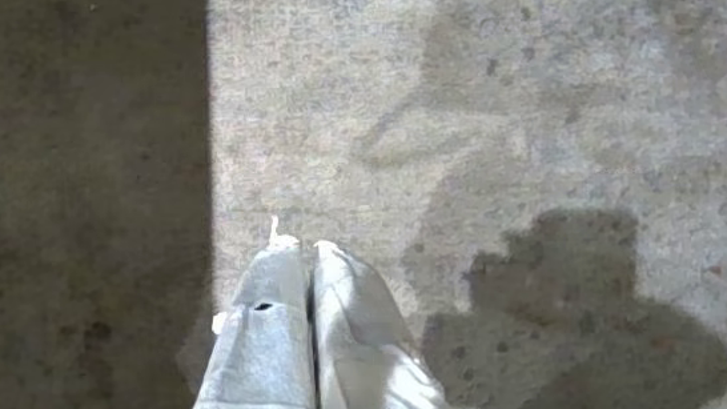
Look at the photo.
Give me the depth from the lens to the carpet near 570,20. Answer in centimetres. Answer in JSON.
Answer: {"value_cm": 50.0}
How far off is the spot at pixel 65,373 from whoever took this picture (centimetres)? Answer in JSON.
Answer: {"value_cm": 49.4}
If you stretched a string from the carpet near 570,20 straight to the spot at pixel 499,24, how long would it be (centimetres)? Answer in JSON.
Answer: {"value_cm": 3.7}
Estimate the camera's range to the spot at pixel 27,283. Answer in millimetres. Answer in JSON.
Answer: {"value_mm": 484}
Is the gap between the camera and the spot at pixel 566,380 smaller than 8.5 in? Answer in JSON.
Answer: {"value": false}
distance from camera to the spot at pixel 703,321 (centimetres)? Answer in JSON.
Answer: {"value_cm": 53.3}
